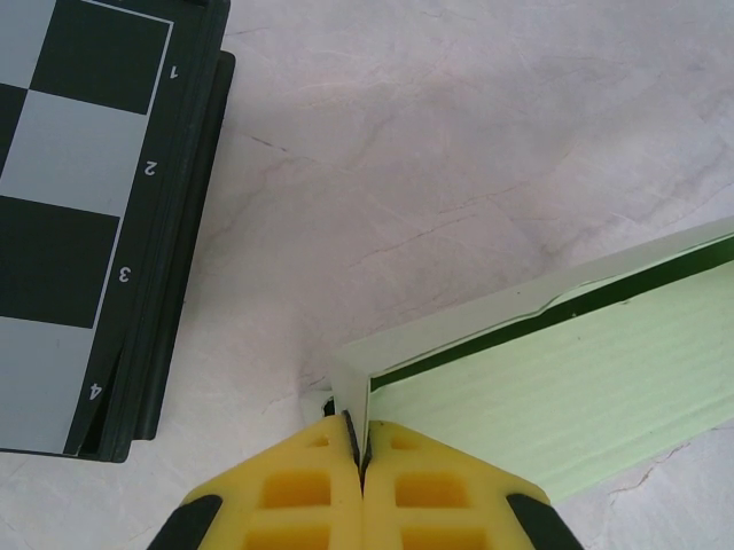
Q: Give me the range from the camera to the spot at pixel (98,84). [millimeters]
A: 163 mm
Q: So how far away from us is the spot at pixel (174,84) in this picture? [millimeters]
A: 169 mm
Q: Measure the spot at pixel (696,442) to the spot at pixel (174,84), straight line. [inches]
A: 12 in
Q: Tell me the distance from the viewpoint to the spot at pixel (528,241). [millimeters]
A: 236 mm
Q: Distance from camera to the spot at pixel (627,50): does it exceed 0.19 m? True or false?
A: True
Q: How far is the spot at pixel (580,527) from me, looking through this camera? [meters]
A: 0.22 m
